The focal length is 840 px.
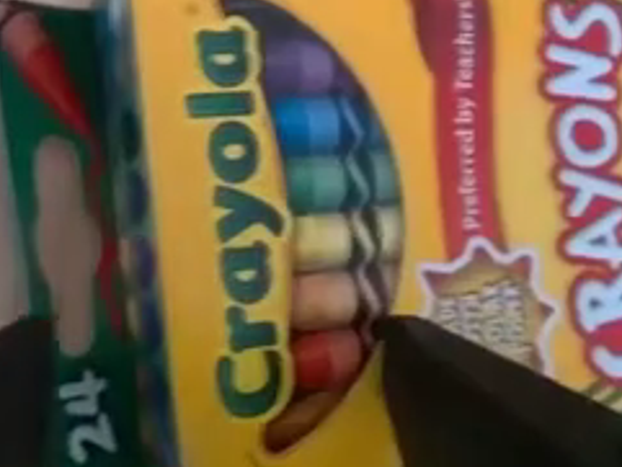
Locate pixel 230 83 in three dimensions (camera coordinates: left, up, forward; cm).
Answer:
(1.0, 1.8, 9.8)

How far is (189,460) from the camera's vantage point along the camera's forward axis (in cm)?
9.5

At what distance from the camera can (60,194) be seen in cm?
11.1

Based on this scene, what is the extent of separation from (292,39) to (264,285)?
0.03 metres

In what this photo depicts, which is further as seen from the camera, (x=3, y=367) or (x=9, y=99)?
(x=9, y=99)

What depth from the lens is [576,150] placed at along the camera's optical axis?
0.12 m

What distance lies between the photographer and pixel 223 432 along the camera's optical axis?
0.316 feet

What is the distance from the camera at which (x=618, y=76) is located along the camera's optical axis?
0.12 meters

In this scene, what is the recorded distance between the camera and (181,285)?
3.73 inches

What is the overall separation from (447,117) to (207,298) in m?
0.04

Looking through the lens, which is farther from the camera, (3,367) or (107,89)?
(107,89)

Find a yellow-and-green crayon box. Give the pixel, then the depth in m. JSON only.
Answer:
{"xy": [450, 184], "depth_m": 0.109}

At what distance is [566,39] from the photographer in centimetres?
11.8

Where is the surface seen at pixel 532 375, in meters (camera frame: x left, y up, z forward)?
(-0.022, -0.014, 0.090)

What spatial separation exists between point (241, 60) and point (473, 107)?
0.03m

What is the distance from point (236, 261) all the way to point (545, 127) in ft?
0.15

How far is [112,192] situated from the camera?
0.362ft
